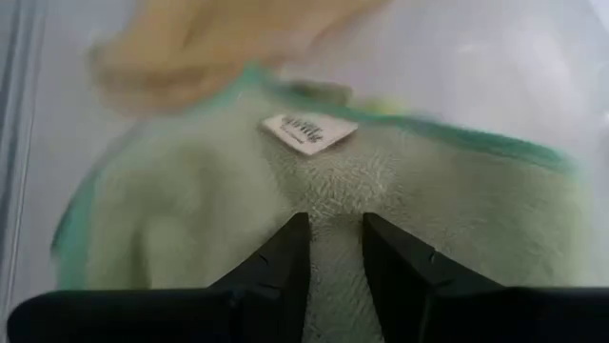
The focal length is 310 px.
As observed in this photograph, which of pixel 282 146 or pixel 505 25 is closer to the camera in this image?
pixel 282 146

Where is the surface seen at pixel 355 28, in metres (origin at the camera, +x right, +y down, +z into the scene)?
(0.044, -0.140, 0.298)

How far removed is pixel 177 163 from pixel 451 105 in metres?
0.244

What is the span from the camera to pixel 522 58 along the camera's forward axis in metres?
0.306

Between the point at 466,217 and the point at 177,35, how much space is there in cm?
26.7

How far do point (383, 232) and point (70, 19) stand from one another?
0.337 m

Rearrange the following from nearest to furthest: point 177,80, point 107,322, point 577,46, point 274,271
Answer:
point 107,322
point 274,271
point 177,80
point 577,46

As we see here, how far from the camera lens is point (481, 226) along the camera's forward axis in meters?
0.119

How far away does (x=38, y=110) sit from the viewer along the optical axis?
243mm

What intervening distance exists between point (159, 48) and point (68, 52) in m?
0.078

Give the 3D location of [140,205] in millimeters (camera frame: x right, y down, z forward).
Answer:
(-69, 13, 125)

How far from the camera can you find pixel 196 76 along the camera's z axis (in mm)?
260

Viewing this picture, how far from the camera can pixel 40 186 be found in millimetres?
224

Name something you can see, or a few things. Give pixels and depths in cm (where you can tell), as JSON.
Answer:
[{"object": "top green towel", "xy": [314, 181], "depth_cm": 11.8}, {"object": "white tag", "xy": [309, 132]}]

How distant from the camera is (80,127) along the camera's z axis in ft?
0.788

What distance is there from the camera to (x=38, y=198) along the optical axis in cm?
22.1

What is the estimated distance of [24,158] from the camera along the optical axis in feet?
0.753

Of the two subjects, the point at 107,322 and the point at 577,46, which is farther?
the point at 577,46
